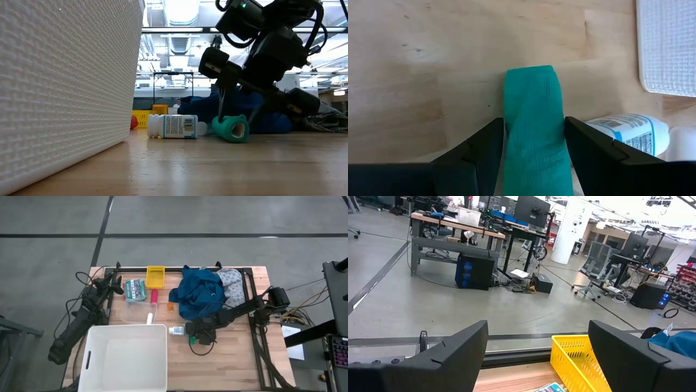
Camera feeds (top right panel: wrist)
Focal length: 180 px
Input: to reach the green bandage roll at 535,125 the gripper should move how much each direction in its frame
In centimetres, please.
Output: 0.2 centimeters to the left / 0.6 centimeters up / 0.7 centimeters back.
